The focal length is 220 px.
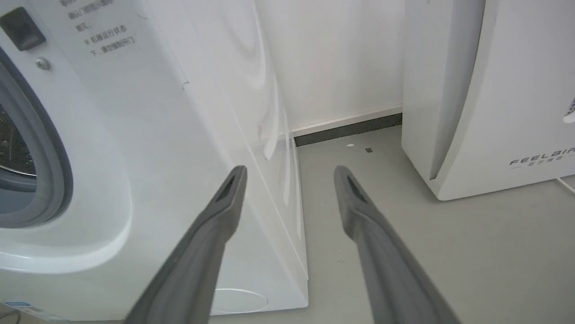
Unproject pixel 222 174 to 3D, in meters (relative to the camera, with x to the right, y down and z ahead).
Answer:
(-0.054, 0.012, 0.184)

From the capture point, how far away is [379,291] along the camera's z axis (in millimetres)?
63

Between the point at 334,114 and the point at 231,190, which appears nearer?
the point at 231,190

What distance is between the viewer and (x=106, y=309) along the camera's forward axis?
0.394 metres

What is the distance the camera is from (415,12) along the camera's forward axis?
382mm

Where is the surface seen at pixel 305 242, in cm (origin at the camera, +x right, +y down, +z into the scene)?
(4.0, 18.1, 48.1)

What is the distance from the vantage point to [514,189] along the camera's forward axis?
0.462m

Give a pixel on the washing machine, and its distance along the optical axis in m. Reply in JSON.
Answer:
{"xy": [135, 135], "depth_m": 0.159}

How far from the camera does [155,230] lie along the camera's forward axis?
0.231 metres

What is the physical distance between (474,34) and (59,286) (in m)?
0.734

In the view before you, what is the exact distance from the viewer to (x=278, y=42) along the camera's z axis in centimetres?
59.5

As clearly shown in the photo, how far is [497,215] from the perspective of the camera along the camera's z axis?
434 millimetres

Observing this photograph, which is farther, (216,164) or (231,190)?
(216,164)

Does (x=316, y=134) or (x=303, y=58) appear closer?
(x=303, y=58)

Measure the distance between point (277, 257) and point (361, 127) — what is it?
59.4 cm

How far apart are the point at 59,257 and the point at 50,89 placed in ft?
0.955

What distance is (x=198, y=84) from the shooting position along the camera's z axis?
0.496 feet

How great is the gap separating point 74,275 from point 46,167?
0.663ft
